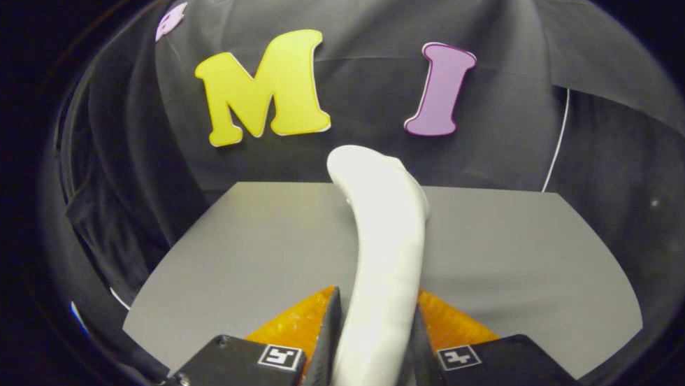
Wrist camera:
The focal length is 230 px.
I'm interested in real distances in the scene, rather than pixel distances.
Operator: what is distance between point (299, 144) and point (322, 154)
Robot: approx. 7.3 cm
Operator: Would you say point (260, 147) or point (274, 267) is farther from the camera?
Robot: point (260, 147)
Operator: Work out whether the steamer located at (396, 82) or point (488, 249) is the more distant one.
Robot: no steamer visible
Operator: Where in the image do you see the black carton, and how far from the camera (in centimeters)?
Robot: not in the image
